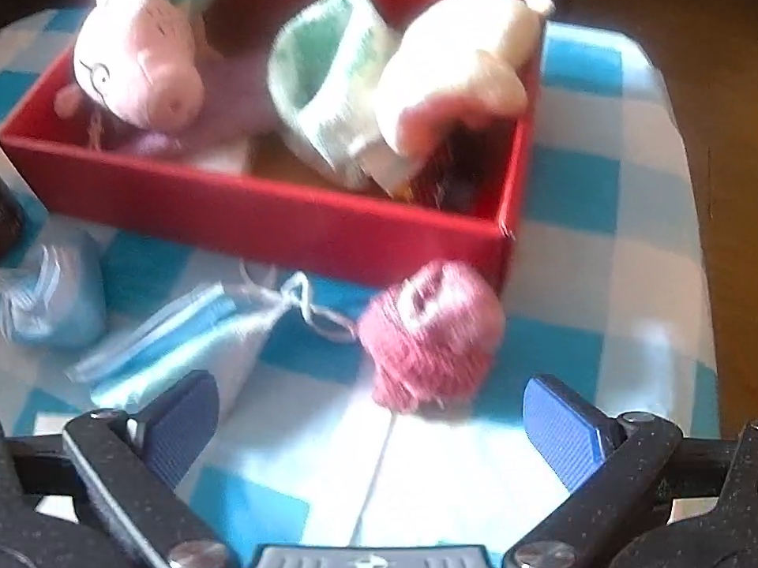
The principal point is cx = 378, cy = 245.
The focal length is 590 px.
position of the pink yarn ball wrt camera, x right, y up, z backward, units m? 0.024, -0.034, -0.226
